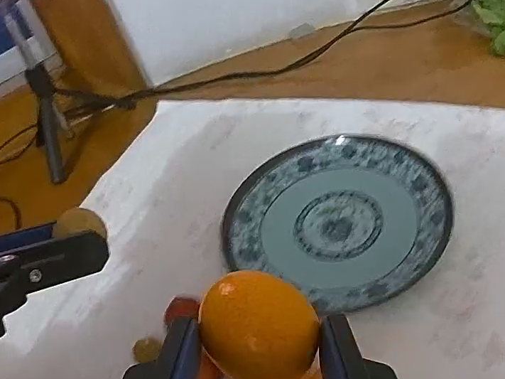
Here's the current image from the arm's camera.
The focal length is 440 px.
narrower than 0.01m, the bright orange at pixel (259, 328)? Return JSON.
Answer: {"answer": false}
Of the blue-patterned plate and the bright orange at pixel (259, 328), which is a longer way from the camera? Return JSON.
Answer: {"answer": "blue-patterned plate"}
